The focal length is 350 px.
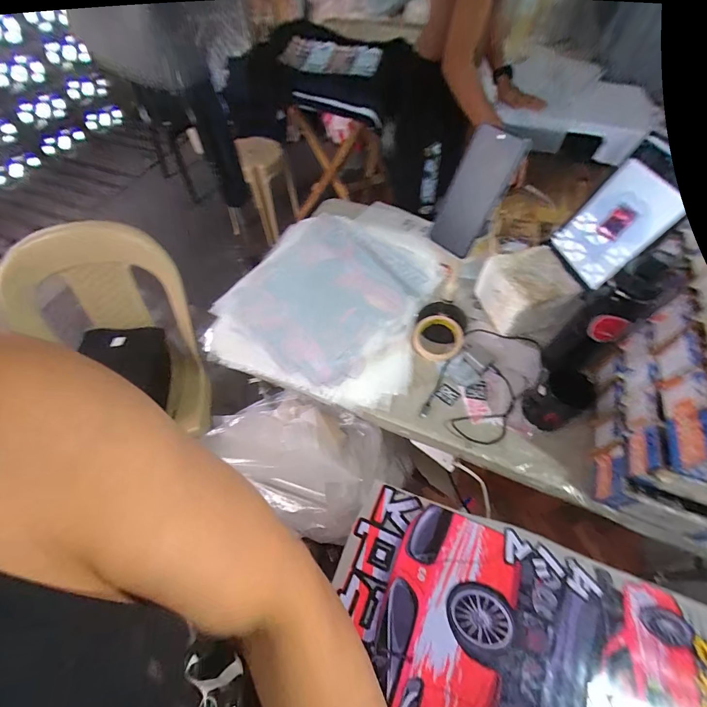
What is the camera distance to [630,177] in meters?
0.629

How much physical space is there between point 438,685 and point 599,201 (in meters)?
0.806

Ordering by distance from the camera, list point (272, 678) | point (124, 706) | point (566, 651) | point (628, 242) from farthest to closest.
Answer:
point (628, 242)
point (566, 651)
point (272, 678)
point (124, 706)

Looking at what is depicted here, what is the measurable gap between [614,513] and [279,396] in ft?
2.700

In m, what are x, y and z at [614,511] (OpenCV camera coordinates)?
(0.432, 0.262, 0.579)

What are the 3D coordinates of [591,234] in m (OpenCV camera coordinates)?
(0.469, -0.235, 0.688)

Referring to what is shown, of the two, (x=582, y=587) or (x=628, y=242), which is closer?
(x=582, y=587)

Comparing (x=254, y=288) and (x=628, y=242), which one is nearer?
(x=628, y=242)

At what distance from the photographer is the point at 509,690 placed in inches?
14.05

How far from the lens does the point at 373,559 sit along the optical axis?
43.3cm

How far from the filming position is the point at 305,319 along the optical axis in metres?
0.777

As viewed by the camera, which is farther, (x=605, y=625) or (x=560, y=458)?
(x=560, y=458)

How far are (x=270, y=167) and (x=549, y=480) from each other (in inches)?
84.35

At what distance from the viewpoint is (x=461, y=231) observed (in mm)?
537

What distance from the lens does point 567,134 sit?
1166 mm

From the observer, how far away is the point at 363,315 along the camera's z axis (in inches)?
31.39

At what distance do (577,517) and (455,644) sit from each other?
104.2cm

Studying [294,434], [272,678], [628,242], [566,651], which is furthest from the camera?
[294,434]

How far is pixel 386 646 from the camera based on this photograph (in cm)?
38.0

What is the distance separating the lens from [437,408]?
68.1 centimetres

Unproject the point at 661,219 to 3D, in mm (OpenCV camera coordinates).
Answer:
(512, -223, 580)

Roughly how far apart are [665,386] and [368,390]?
0.458 metres

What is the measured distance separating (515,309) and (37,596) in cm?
74.6
